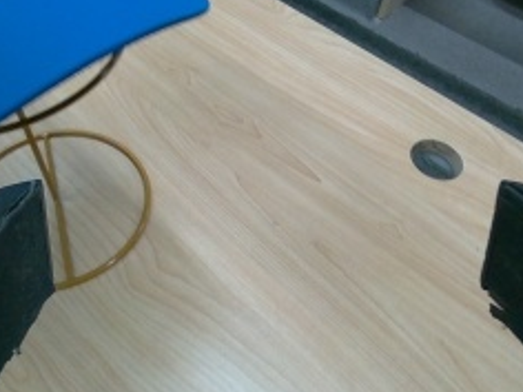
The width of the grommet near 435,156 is 1.9in.
